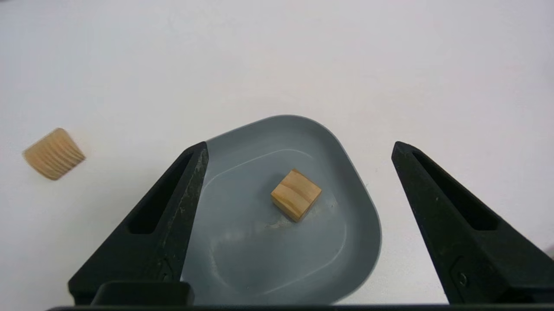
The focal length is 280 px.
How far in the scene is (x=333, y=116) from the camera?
24.8cm

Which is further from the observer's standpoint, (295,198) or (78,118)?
(78,118)

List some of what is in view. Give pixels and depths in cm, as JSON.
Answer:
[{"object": "dish", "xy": [259, 259], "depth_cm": 20.3}, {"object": "cube", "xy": [295, 195], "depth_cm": 19.3}]

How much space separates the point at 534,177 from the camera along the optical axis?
8.70 inches

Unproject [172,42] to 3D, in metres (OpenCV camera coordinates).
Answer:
(-0.108, -0.120, 0.288)

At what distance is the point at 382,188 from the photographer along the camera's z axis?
22.3cm

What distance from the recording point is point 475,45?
27.1 centimetres

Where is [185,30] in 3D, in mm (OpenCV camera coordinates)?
(-97, -135, 295)

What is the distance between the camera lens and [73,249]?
214mm

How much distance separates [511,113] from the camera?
243 mm

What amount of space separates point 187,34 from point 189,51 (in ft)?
0.080

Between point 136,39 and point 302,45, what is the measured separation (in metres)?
0.175

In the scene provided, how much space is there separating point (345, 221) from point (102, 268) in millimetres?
171

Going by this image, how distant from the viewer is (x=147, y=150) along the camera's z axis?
243mm

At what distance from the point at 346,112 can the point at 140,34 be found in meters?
0.231

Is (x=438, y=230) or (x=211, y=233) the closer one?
(x=438, y=230)

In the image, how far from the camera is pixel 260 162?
228 millimetres

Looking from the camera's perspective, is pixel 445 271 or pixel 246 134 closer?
pixel 445 271
